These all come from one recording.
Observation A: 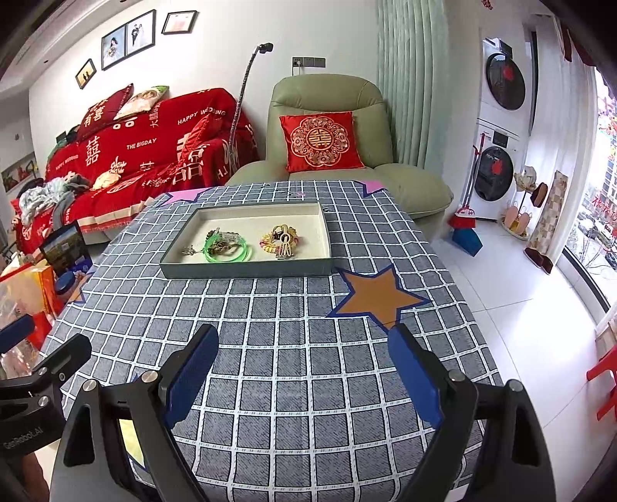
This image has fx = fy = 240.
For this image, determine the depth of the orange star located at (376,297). 33.7 centimeters
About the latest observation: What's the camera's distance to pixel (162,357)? 25.6 centimeters
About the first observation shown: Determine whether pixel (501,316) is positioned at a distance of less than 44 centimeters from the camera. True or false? false
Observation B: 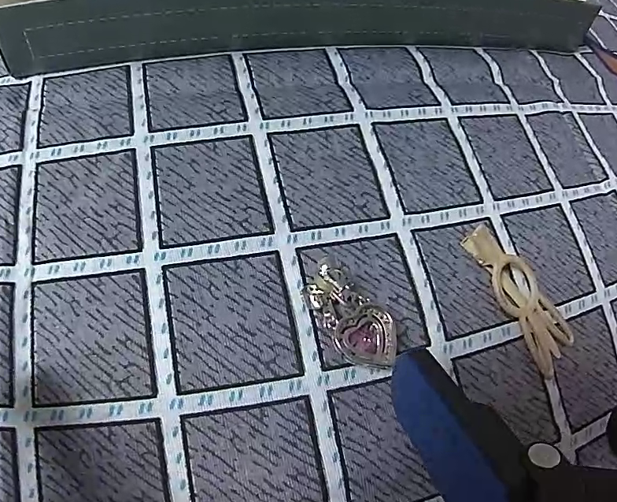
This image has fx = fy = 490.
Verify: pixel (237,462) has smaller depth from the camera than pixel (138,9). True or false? true
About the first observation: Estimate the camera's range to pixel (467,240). 136.9 centimeters
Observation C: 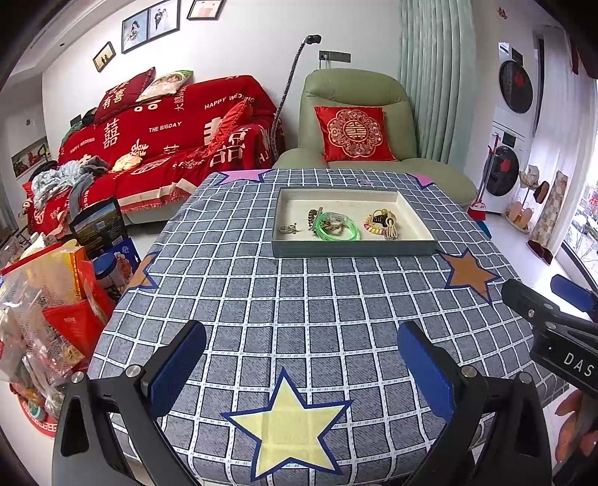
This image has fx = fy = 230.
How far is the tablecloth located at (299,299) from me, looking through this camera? 31.1 centimeters
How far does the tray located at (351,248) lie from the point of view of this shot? 36.2 centimeters
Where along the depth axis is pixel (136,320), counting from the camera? 26.5 centimeters
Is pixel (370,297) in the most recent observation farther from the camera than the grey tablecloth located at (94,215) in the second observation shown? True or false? true
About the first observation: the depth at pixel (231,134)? 94.4 centimeters
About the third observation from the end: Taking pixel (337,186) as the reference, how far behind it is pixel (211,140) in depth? 42.1 centimeters
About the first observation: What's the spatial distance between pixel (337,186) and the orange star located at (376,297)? 44.1 centimeters
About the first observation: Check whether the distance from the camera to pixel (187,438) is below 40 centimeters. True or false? true
